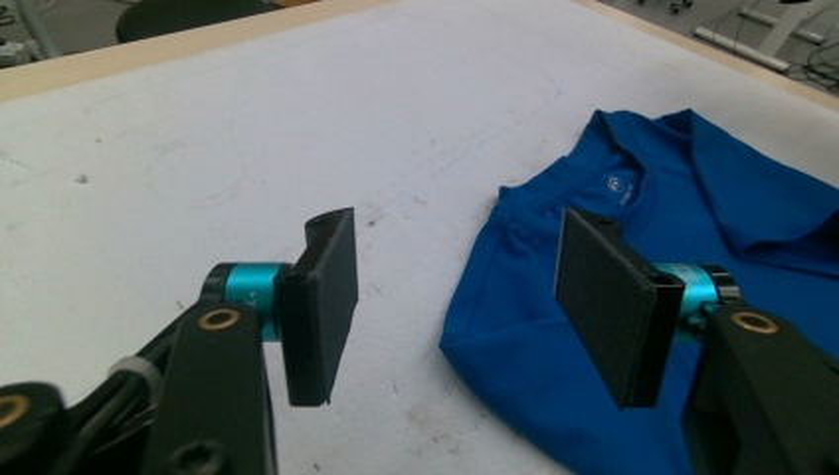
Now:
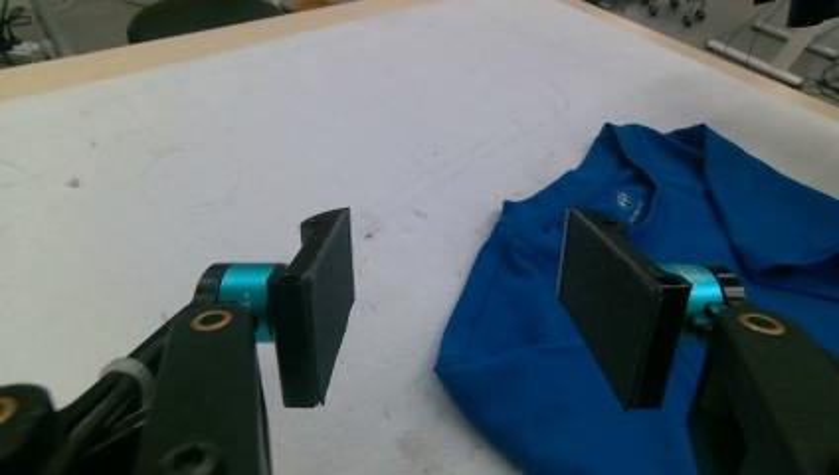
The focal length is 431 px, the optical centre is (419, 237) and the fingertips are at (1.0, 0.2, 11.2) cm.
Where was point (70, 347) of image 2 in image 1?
[88, 335]
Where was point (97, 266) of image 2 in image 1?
[110, 258]
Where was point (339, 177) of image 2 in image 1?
[340, 167]
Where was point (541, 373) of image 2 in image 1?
[540, 346]
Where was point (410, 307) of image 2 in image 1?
[413, 290]
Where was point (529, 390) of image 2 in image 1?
[529, 363]
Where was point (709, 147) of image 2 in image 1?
[695, 131]
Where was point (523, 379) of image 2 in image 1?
[523, 353]
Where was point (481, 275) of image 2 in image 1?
[480, 258]
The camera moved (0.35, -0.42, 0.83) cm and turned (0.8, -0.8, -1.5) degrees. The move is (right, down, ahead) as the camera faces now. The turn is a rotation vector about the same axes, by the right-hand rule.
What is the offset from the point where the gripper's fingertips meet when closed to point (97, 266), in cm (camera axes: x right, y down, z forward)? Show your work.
In image 1: (110, 258)
Lens distortion: small
Without the rotation = (110, 258) rotated by (-0.8, 0.8, 1.5) degrees = (118, 256)
Parallax in x = 118 - 97 = 21 px
Pixels from centre = 118 - 419 = -301 px
Depth = (focal length * move right - pixels from centre * move ahead) / parallax = (431 * 0.35 - (-301) * 0.83) / 21 = (150.85 - (-249.83)) / 21 = 400.68 / 21 = 19.1 cm
Right of the camera = (x - centre x) * depth / focal length = (97 - 419) * 19.1 / 431 = -14.3 cm
Down from the camera = (y - centre y) * depth / focal length = (266 - 237) * 19.1 / 431 = 1.3 cm
From the fingertips = (right, down, depth) - fingertips = (-14.3, 1.3, 19.1) - (1.0, 0.2, 11.2) = (-15.3, 1.1, 7.9) cm
Would the fingertips close on that exact spot? no
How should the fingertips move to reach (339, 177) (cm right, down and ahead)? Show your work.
In image 1: (340, 167)
Lens distortion: small
Without the rotation = (340, 167) rotated by (-0.8, 0.8, 1.5) degrees = (348, 171)
Parallax in x = 348 - 339 = 9 px, too small to triangulate
Estimated depth: about 24.5 cm
Right of the camera = (x - centre x) * depth / focal length = (339 - 419) * 24.5 / 431 = -4.5 cm
Down from the camera = (y - centre y) * depth / focal length = (177 - 237) * 24.5 / 431 = -3.4 cm
From the fingertips = (right, down, depth) - fingertips = (-4.5, -3.4, 24.5) - (1.0, 0.2, 11.2) = (-5.5, -3.6, 13.3) cm
Would the fingertips close on that exact spot? no
